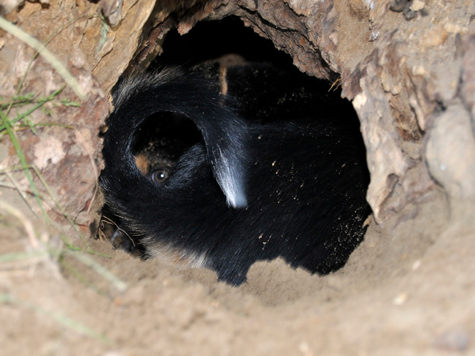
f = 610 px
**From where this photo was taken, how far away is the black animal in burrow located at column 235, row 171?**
54.7 centimeters

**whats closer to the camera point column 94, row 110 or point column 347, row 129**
point column 94, row 110

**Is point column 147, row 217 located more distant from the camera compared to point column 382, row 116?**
yes

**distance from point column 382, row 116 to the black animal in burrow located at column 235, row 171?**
13.8 centimeters

